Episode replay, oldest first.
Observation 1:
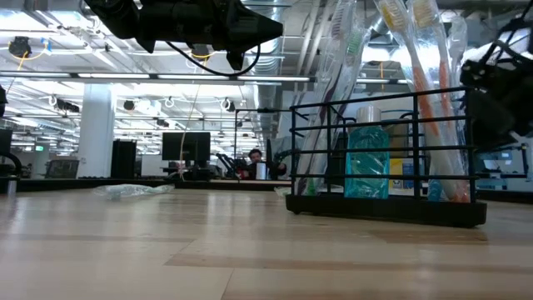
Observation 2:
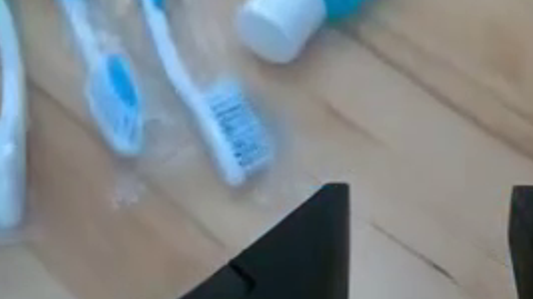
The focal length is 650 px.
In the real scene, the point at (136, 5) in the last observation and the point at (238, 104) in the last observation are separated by 0.061 metres, point to point.
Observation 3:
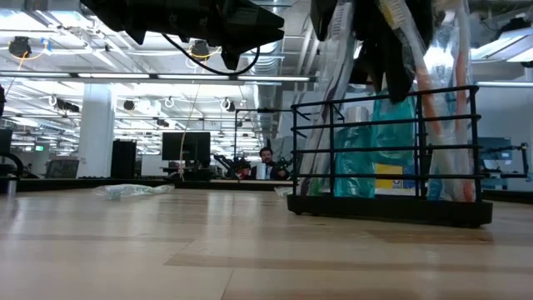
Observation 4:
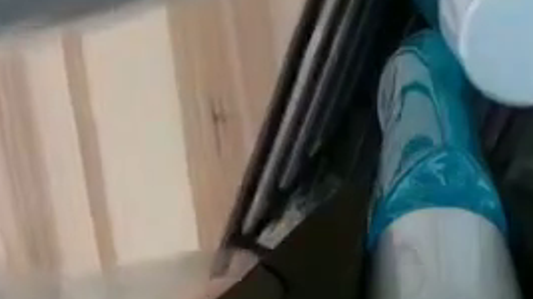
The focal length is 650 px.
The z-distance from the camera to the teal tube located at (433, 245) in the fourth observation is 0.080 metres.
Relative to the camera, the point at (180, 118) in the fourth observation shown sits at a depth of 0.236 metres.
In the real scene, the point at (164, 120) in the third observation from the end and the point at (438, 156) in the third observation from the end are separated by 0.083 metres, point to point.
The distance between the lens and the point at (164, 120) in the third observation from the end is 0.203 metres.
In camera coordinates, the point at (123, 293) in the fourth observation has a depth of 0.270 metres.
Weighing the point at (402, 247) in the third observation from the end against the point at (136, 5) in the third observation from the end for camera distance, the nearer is the point at (402, 247) in the third observation from the end.
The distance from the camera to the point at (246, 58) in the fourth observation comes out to 0.220 metres.
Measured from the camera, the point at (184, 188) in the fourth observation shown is 0.245 metres away.
